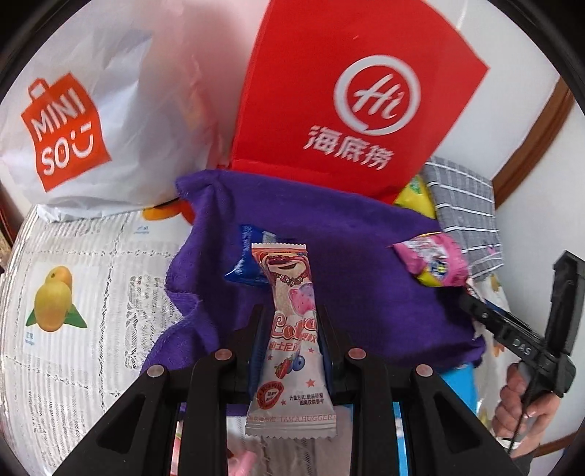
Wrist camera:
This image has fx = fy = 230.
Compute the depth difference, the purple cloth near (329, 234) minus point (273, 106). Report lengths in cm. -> 8.6 cm.
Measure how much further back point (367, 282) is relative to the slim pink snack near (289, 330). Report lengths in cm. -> 12.4 cm.
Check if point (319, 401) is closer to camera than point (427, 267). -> Yes.
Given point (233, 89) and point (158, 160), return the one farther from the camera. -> Point (233, 89).
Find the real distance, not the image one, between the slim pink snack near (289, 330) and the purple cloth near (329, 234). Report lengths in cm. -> 15.9 cm.
